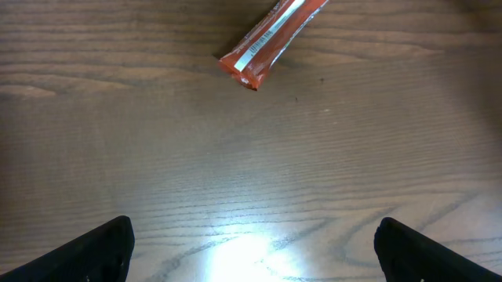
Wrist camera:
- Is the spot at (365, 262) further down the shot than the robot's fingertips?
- Yes.
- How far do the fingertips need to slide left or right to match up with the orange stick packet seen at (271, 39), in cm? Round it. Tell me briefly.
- Close to 2 cm right.
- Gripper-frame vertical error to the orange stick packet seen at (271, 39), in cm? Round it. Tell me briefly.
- Go 5 cm up.
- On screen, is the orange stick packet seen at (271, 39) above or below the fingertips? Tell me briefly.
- The orange stick packet seen at (271, 39) appears above the fingertips in the photo.
